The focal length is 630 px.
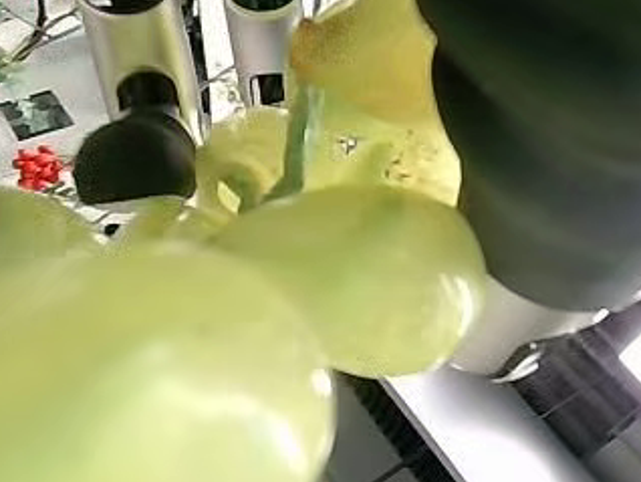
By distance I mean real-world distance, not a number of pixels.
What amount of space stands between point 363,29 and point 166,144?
0.162 ft

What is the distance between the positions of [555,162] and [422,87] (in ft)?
0.159

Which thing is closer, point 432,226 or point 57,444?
point 57,444

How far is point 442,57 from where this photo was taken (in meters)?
0.078

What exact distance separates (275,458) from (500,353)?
4.4 centimetres

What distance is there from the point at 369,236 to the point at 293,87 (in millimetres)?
49

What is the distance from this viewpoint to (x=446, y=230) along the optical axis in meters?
0.090

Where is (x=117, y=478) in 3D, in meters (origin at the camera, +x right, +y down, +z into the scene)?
(-0.022, 0.026, 0.067)

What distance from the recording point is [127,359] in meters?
0.070

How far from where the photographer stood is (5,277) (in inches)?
3.09

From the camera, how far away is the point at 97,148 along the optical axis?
0.465ft

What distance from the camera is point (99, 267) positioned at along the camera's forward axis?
3.16 inches

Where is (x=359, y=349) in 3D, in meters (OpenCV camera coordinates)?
(0.006, 0.016, 0.091)

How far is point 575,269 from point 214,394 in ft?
0.157

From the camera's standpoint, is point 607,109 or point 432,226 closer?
point 607,109

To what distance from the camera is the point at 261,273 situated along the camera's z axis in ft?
0.290

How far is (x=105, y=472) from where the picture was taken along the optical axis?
2.61 inches

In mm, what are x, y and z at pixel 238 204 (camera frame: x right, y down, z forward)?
(-16, -7, 129)

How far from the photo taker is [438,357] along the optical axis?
92mm
